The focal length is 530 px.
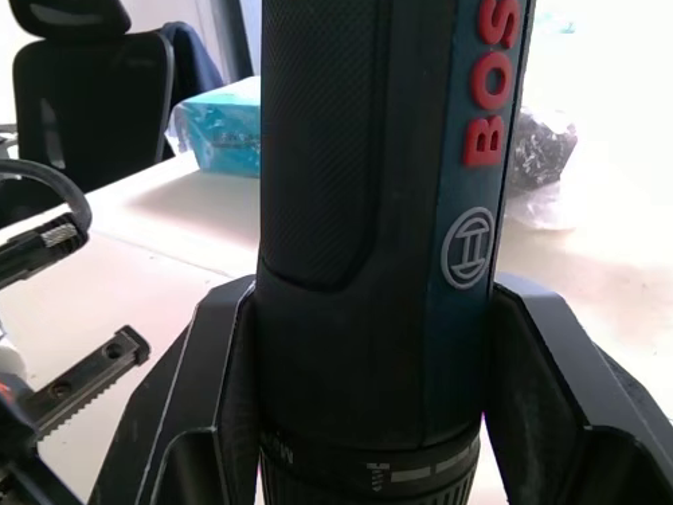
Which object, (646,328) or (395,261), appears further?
(646,328)

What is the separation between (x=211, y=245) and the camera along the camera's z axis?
1.553ft

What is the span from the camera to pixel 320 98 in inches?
2.51

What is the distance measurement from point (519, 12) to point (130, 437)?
0.221ft

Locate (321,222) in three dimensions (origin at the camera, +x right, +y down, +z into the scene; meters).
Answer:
(-0.002, -0.004, 0.067)

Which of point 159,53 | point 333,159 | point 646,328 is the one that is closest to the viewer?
point 333,159

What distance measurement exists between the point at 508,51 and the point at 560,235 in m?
0.385

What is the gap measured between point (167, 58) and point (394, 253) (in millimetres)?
1002

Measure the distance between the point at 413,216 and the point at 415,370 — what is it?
0.021m

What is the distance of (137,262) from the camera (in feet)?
1.508

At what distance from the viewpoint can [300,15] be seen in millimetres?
63

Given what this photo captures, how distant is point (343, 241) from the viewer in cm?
6.7

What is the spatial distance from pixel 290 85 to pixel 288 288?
0.027m

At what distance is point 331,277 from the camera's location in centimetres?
6.8

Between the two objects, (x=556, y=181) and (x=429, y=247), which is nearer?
(x=429, y=247)

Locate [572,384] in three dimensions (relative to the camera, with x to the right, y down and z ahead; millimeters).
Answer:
(28, 16, 62)

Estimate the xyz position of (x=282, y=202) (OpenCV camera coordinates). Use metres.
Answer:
(-0.007, -0.007, 0.070)

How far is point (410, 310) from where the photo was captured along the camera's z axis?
6.8 cm

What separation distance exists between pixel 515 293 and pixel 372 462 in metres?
0.032

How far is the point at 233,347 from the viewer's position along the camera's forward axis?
0.070m

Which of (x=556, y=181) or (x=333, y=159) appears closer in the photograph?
(x=333, y=159)

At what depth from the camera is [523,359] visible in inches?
2.81

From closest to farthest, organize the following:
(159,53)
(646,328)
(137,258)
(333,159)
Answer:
(333,159) < (646,328) < (137,258) < (159,53)
